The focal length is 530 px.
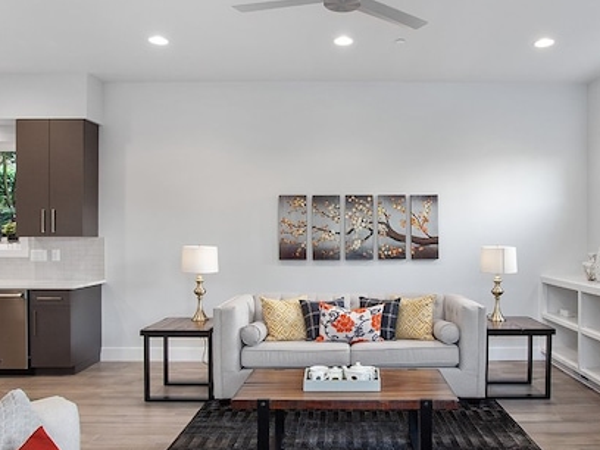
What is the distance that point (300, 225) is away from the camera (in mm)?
5460

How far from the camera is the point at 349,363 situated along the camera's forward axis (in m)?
4.02

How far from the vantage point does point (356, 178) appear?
5465mm

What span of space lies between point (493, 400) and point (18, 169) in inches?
192

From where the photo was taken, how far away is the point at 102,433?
11.7 feet

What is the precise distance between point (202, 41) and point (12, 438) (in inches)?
143

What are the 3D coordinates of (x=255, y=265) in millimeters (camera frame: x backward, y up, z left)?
(-5527, -424, 452)

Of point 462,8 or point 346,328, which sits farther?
point 346,328

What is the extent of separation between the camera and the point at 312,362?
4020 millimetres

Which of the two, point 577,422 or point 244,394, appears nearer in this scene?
point 244,394

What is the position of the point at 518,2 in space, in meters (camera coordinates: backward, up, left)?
(-3.50, 1.50, -1.47)

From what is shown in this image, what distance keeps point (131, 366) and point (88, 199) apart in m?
1.72

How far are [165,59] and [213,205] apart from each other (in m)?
1.47

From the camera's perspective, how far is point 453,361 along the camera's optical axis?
400 centimetres

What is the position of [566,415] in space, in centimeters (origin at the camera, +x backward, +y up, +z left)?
(-362, -139, -195)

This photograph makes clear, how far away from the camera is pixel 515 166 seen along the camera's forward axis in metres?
5.35

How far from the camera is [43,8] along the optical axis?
3.88 m

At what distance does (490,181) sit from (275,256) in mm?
2370

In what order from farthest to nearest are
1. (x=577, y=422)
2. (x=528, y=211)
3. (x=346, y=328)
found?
(x=528, y=211) → (x=346, y=328) → (x=577, y=422)

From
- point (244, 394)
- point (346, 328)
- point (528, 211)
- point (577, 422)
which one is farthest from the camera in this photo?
point (528, 211)

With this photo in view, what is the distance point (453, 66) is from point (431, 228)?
158 cm

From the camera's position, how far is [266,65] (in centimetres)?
502

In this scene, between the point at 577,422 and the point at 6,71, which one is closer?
the point at 577,422
